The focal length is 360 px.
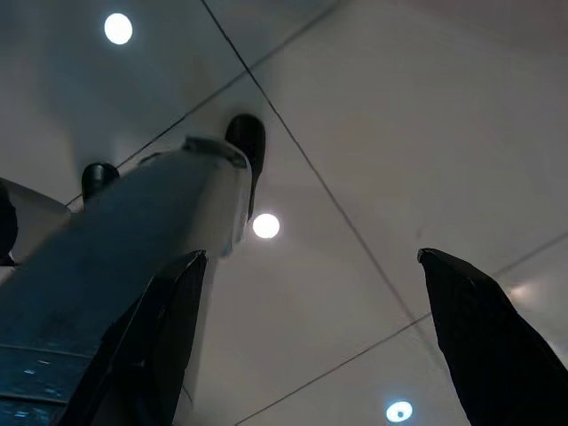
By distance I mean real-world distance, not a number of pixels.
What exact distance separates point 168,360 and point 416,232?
2.192ft

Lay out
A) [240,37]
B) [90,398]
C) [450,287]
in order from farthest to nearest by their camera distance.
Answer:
[240,37], [450,287], [90,398]

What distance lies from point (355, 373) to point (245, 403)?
0.857 ft

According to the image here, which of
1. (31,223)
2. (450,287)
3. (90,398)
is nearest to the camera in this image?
(90,398)

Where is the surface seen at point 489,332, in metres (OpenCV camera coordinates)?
(0.045, 0.026, 0.078)

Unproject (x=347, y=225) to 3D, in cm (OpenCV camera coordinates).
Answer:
(12.9, 3.1, 72.6)

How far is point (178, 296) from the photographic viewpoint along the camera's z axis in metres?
0.09

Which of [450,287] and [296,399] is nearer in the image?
[450,287]

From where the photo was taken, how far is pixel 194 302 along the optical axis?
0.333ft

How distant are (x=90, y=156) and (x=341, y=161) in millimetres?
457

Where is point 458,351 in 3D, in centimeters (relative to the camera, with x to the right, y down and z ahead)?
(4.4, 3.5, 9.0)

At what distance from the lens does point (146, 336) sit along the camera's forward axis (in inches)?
2.83

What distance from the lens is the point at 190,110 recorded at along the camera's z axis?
63.5 centimetres

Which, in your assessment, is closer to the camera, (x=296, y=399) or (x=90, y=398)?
(x=90, y=398)

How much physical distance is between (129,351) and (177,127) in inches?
24.48

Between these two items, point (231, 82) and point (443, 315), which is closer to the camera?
point (443, 315)

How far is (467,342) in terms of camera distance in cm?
8.6

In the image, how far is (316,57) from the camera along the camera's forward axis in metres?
0.62

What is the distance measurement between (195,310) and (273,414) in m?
0.84

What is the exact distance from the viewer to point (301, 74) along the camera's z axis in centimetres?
62.6

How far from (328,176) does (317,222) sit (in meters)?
0.10

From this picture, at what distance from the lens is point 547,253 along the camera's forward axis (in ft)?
2.44

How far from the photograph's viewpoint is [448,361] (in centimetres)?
9.6
